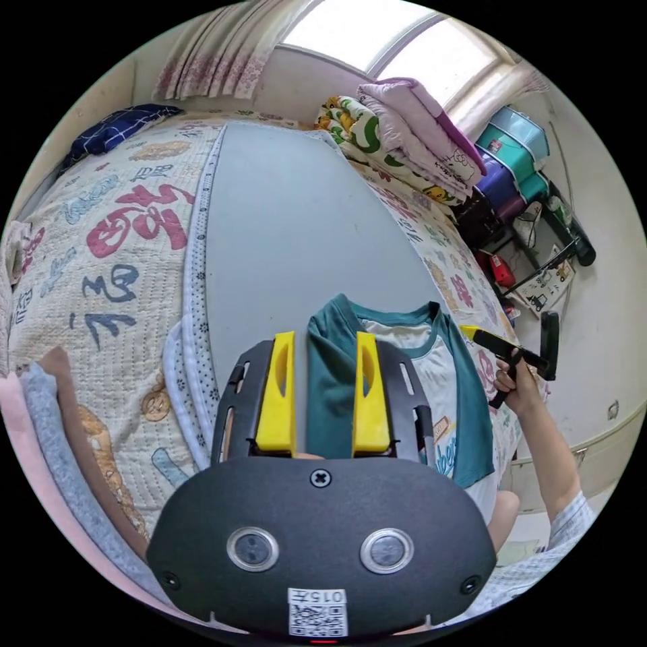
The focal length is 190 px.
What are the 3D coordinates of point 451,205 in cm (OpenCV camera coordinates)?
(95.5, -93.1, 104.5)

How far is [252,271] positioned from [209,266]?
0.06 metres

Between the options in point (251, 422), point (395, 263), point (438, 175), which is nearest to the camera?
point (251, 422)

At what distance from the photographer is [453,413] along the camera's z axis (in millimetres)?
290

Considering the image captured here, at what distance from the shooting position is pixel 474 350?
1.519 feet

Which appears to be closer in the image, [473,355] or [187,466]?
[187,466]

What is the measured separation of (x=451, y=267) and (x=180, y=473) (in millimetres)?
904

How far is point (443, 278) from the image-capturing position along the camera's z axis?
53.1 centimetres

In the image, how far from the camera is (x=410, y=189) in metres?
0.86

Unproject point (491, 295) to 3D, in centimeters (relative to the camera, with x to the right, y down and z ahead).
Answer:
(101.1, -20.4, 86.9)

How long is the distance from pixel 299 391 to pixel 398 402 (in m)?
0.14

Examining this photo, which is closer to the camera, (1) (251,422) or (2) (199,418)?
(1) (251,422)

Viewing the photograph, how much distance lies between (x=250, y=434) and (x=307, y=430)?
134 millimetres

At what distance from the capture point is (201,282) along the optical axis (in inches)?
7.90

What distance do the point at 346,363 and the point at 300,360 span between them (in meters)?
0.05

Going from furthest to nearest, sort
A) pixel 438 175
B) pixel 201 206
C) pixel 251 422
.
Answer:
pixel 438 175
pixel 201 206
pixel 251 422

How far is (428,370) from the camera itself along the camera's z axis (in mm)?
289

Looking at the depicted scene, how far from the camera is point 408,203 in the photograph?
74.1 cm

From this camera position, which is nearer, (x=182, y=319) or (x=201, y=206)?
(x=182, y=319)

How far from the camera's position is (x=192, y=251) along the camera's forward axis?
0.21 meters

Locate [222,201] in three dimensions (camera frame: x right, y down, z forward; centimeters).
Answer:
(-17.8, -22.3, 25.6)

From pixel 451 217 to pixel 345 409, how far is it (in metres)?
1.62

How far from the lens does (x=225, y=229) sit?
9.32 inches
